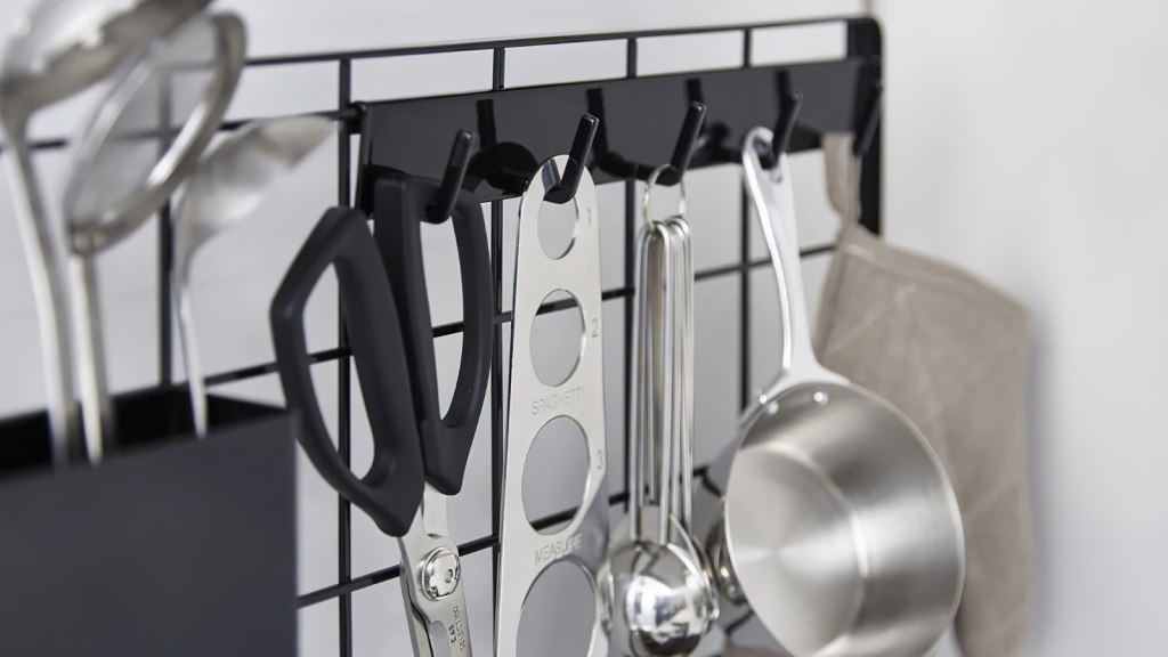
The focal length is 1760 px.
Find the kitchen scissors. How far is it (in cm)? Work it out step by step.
Location: (397, 381)
Opposite edges: (376, 181), (429, 655)
Apparent span = √((429 - 376)² + (655 - 181)²) = 477 px
Real span ≈ 13.7 cm
Distance = focal length × real span / apparent span = 1760 × 13.7 / 477 = 50.5 cm
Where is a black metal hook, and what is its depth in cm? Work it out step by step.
Location: (783, 121)
Opposite edges: (773, 167), (789, 74)
Apparent span = √((789 - 773)² + (167 - 74)²) = 94 px
Real span ≈ 3.5 cm
Distance = focal length × real span / apparent span = 1760 × 3.5 / 94 = 65.5 cm
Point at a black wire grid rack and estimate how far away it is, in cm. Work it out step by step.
Location: (621, 136)
Opposite edges: (164, 381), (877, 31)
Apparent span = √((877 - 164)² + (381 - 31)²) = 794 px
Real span ≈ 27.0 cm
Distance = focal length × real span / apparent span = 1760 × 27.0 / 794 = 59.8 cm
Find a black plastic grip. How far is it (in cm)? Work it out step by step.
Location: (370, 361)
Opposite edges: (325, 213), (390, 533)
Apparent span = √((390 - 325)² + (533 - 213)²) = 327 px
Real span ≈ 9.2 cm
Distance = focal length × real span / apparent span = 1760 × 9.2 / 327 = 49.5 cm
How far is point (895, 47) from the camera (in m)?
0.750
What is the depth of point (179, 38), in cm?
42.0
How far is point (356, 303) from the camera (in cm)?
49.3
